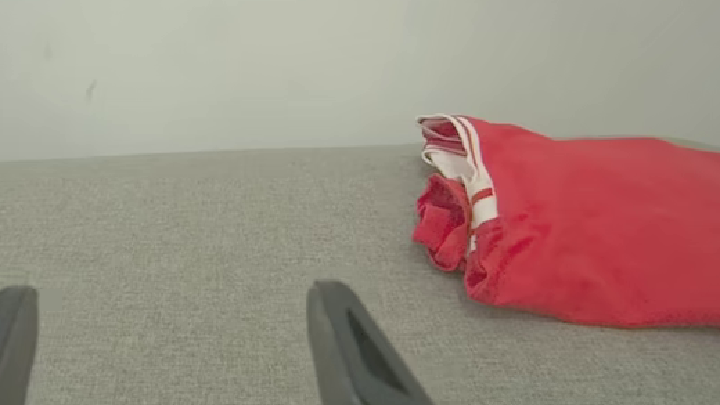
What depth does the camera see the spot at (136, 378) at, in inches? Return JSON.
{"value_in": 9.8}
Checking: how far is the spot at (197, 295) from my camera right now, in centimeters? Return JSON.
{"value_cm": 30.0}
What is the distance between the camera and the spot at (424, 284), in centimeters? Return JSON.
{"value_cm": 32.4}
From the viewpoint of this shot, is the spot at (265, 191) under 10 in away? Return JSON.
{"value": false}
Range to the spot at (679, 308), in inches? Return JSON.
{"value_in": 12.1}
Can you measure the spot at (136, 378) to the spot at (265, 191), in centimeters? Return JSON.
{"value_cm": 17.4}
